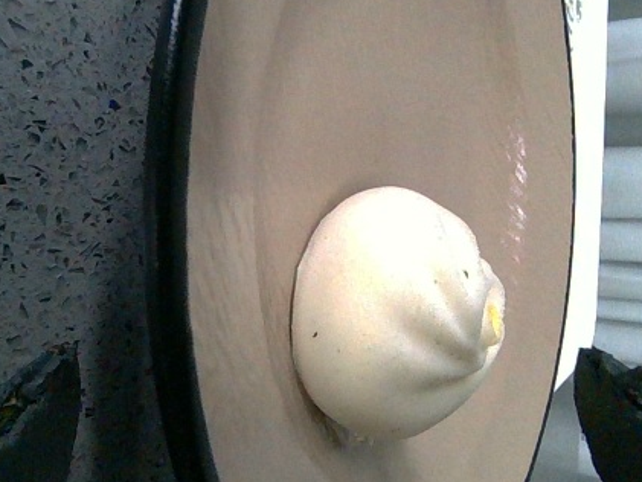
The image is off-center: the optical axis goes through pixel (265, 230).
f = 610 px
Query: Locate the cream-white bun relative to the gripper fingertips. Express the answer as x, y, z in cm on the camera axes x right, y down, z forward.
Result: (1.9, -0.8, 2.2)
